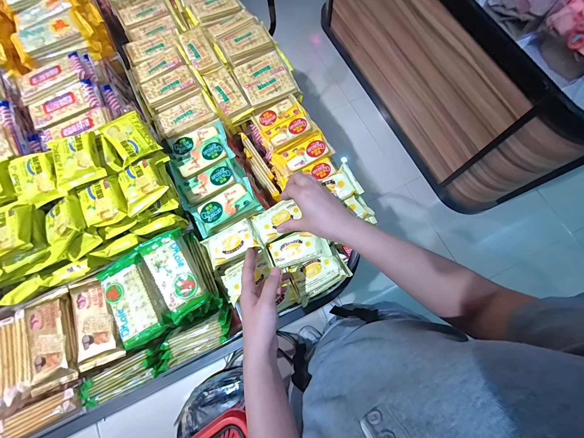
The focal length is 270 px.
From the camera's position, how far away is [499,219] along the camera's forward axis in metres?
1.444

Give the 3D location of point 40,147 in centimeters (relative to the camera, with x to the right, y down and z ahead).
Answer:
(-41.7, -11.9, 44.8)

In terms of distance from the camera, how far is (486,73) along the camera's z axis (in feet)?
3.106

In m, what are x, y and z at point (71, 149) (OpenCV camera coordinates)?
(-0.319, -0.100, 0.392)

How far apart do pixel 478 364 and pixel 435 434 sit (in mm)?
56

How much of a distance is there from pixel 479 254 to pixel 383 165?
0.710 meters

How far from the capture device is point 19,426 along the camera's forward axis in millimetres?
460

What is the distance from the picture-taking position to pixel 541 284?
1.382 meters

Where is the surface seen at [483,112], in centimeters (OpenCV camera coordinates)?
(72.4, -40.4, 102.4)

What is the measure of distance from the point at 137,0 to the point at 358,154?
1.235 meters

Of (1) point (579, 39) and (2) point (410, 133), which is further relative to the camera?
(2) point (410, 133)

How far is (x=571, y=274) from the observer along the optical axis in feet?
4.406

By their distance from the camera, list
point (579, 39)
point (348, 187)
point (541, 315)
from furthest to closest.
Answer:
1. point (579, 39)
2. point (348, 187)
3. point (541, 315)

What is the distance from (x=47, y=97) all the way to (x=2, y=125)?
8.1 centimetres

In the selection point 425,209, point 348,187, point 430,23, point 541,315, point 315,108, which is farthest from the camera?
point 315,108

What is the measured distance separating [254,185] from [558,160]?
3.487 feet

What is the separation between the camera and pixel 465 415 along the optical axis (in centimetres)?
17.5

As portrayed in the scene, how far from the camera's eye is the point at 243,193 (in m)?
0.465

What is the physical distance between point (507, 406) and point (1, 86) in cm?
73.6

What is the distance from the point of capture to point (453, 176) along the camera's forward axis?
1343 mm

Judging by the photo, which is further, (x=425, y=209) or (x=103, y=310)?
(x=425, y=209)

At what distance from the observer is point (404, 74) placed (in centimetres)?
136.8

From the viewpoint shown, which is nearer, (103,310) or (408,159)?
(103,310)
